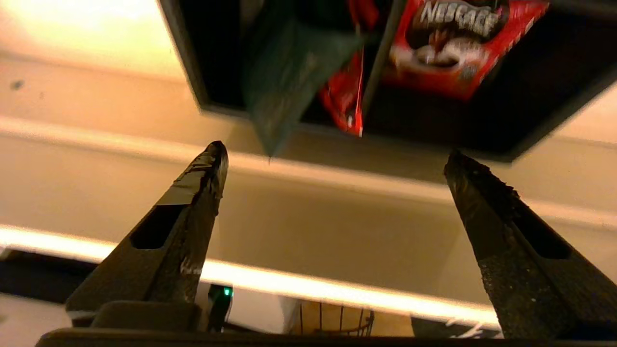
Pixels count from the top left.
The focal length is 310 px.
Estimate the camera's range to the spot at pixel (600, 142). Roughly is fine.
0.21 meters
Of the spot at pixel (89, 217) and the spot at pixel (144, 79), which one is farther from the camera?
the spot at pixel (144, 79)
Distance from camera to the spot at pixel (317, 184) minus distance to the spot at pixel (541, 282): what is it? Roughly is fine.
0.11 meters
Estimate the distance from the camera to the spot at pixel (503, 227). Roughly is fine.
0.09 meters
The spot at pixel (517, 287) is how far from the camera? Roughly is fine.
0.08 meters
